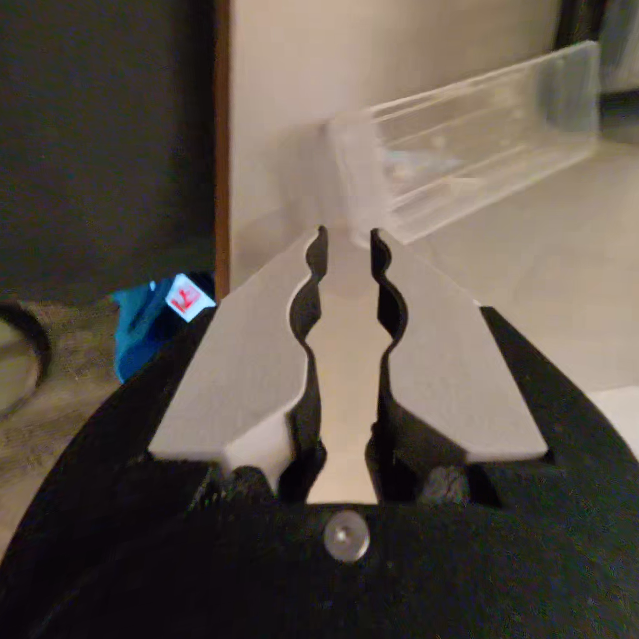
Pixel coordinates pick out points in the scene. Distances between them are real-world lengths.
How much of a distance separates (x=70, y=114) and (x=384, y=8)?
0.461 ft

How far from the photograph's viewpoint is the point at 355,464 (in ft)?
0.796

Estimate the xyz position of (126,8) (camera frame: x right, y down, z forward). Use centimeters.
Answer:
(-7.1, -11.6, 13.5)

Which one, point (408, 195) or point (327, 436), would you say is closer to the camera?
point (408, 195)

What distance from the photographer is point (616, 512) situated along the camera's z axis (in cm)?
5.6

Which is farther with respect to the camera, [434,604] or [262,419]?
[262,419]

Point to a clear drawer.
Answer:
(463, 137)

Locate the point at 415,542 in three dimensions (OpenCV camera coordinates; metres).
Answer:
(0.013, 0.028, 0.052)

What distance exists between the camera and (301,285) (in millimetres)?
102

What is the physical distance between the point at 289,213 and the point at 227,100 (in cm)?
5.2

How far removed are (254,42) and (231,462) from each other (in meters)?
0.153

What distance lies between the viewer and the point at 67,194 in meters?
0.168

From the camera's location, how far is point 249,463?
7.0 cm

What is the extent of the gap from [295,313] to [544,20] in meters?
0.240

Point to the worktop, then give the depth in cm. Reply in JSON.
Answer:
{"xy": [538, 257], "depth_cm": 25.6}

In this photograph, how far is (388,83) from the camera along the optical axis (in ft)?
0.560

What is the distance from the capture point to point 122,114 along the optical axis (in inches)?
6.11

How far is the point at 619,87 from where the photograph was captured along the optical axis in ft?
0.576
